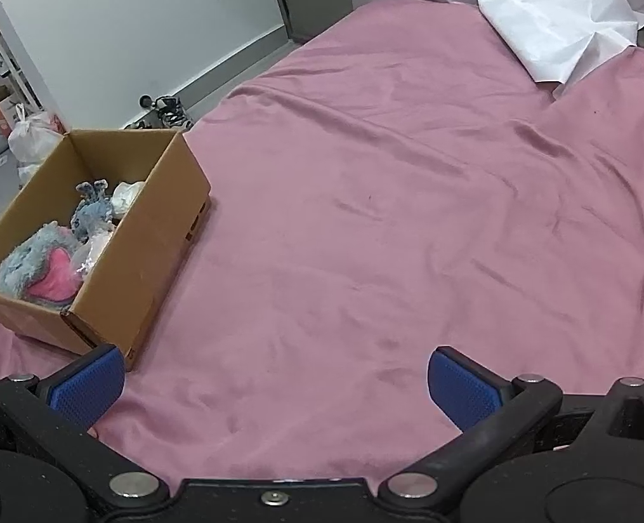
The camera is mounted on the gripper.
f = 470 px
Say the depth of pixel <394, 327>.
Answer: Its depth is about 12.8in.
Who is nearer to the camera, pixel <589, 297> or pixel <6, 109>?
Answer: Should be pixel <589, 297>.
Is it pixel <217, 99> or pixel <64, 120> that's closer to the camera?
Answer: It looks like pixel <64, 120> is nearer.
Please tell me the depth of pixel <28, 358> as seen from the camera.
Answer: About 14.9in.
